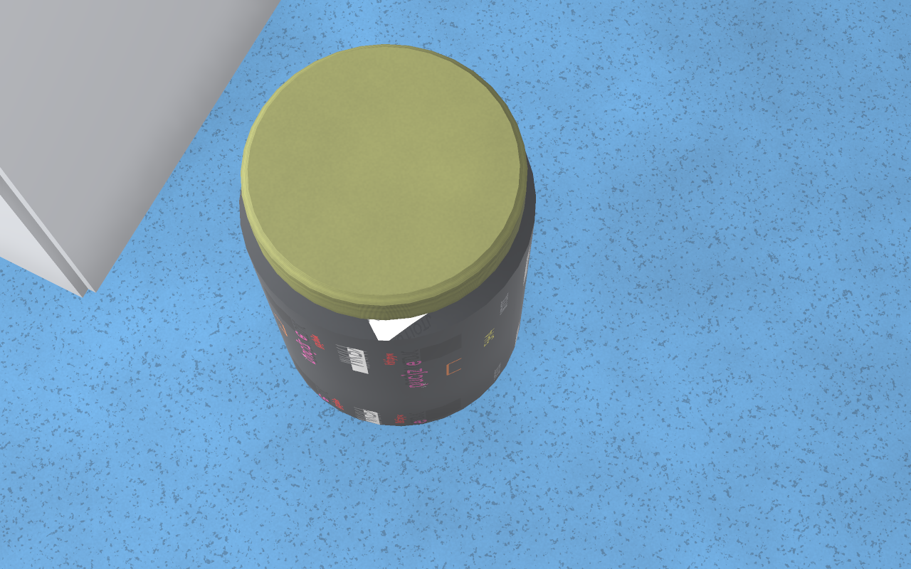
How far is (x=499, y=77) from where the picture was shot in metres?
0.469

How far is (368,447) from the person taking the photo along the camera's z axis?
0.425 metres

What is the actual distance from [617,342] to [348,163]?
141 millimetres

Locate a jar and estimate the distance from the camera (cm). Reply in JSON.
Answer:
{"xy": [391, 230], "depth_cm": 32.5}

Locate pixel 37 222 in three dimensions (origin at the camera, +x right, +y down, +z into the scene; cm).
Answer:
(-12.1, -1.8, 38.9)

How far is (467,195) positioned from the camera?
328mm

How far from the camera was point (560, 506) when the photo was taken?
0.418m

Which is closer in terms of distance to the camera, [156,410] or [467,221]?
[467,221]

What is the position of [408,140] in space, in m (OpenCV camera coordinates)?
(-0.012, -0.036, 0.333)

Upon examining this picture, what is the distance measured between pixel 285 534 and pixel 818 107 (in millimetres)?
232

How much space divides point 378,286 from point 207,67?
159 mm

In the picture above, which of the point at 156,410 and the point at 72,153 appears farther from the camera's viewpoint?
the point at 156,410

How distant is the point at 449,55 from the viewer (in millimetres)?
472

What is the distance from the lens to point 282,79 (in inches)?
18.47

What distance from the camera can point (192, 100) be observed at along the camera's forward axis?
0.446 metres

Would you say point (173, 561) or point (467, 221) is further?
point (173, 561)

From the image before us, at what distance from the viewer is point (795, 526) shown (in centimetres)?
41.6

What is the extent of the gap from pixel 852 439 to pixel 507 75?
16.9cm
